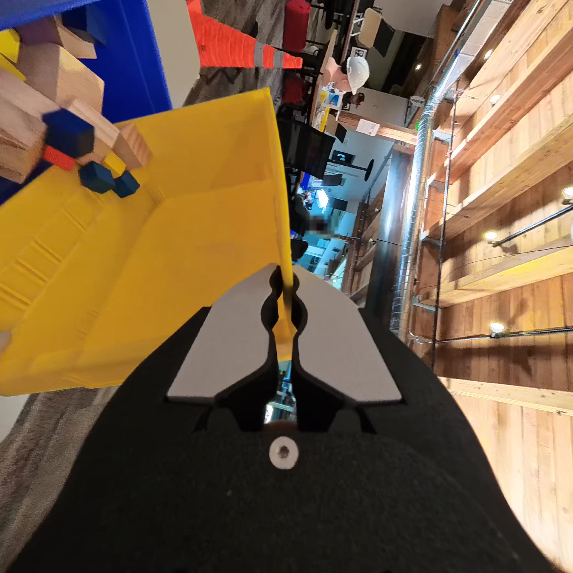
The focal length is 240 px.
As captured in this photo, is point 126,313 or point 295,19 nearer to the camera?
point 126,313

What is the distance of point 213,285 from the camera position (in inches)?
8.91

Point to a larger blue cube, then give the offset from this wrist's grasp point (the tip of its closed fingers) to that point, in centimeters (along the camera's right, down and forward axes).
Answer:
(70, 136), offset (-18.3, -11.8, 6.2)

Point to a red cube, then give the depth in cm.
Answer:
[59, 158], 21.5 cm

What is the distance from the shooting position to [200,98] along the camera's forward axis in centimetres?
174.7

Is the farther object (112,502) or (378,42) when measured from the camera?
(378,42)

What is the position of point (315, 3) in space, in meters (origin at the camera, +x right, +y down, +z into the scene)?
(0.446, -4.390, 3.724)

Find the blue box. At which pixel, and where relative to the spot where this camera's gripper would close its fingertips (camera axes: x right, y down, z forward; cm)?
(133,62), offset (-17.3, -24.4, 12.9)

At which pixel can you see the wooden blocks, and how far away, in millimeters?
(37, 102), 204 millimeters

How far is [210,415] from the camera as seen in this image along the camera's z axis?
0.196 ft

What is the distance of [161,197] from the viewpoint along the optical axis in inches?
13.33

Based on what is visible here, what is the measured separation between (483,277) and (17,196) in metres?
3.503

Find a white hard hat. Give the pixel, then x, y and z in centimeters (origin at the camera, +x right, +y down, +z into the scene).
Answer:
(358, 73), at (62.3, -184.2, 207.7)

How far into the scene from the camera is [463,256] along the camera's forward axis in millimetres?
3685

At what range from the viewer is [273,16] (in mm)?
2713

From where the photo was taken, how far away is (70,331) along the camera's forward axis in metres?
0.203

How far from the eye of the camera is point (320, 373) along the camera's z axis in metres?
0.070

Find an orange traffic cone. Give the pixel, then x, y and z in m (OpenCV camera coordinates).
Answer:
(232, 47), at (-0.312, -1.387, 1.392)

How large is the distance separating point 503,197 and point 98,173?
425.6 cm

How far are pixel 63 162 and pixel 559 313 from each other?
3408mm

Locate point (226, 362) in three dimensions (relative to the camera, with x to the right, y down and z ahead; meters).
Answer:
(-0.018, 0.023, 0.072)

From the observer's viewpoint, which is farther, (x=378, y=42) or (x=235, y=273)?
(x=378, y=42)

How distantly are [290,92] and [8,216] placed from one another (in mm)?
5020
